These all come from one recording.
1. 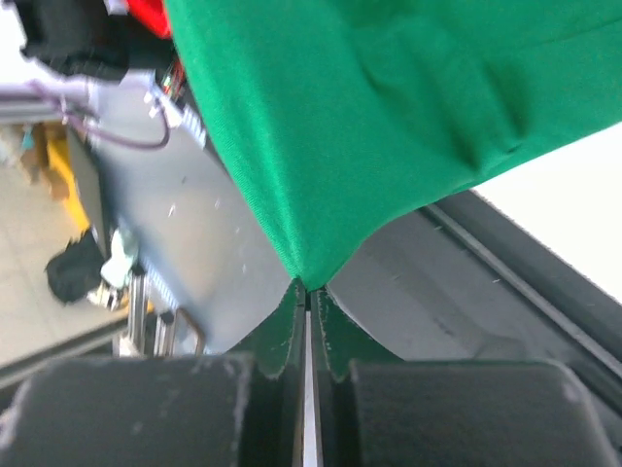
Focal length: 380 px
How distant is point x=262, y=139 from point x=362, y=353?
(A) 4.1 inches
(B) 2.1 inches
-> (A)
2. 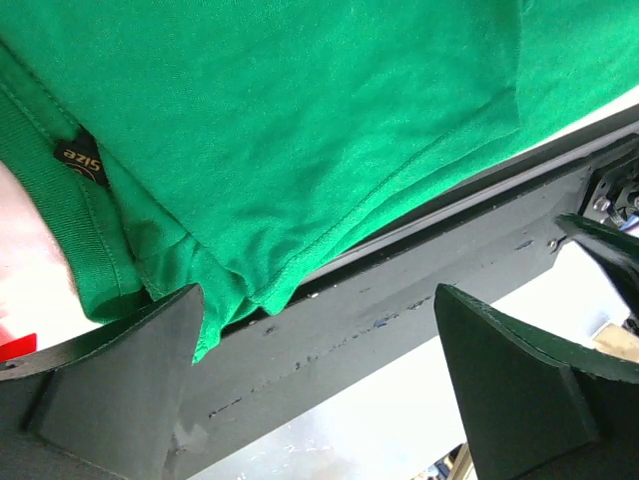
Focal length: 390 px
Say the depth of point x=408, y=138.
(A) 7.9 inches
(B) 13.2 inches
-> (A)
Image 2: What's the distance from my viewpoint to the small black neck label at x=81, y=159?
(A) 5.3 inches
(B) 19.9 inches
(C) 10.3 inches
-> (A)
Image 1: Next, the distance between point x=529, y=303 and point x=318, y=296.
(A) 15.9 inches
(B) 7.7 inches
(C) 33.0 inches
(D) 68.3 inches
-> (B)
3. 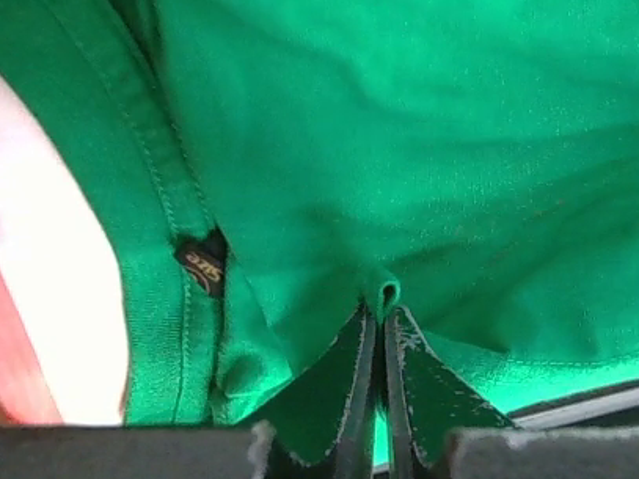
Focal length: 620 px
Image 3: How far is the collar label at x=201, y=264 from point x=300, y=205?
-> 1.1 inches
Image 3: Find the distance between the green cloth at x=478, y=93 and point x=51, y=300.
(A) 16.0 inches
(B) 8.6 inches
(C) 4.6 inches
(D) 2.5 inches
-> (C)
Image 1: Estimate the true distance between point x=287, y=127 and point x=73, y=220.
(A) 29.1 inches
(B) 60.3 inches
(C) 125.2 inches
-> (C)
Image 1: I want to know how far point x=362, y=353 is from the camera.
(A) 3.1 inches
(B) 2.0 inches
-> (A)
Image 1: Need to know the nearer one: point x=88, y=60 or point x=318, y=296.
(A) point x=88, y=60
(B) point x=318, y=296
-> (B)
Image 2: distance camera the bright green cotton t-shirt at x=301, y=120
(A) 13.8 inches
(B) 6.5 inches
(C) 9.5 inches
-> (B)
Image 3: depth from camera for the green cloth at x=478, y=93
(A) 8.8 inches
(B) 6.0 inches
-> (B)
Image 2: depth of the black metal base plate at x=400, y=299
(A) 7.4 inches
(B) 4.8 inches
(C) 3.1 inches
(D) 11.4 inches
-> (D)
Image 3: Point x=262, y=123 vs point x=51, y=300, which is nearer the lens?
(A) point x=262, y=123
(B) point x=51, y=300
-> (A)
